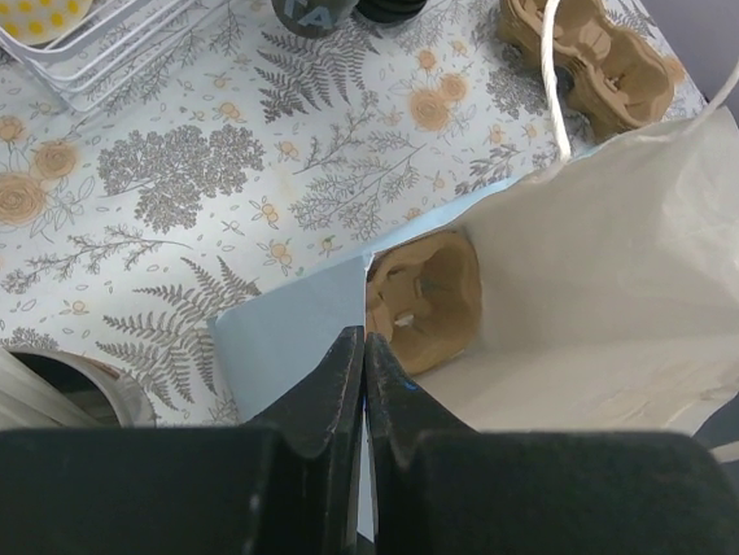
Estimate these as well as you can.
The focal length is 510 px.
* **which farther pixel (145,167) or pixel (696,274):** Pixel (145,167).
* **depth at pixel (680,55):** 27 in.
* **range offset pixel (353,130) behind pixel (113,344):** 4 in.
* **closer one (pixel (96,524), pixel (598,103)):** Pixel (96,524).
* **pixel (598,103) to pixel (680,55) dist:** 11 in.
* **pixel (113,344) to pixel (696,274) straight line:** 15 in.
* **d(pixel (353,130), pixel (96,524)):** 19 in.
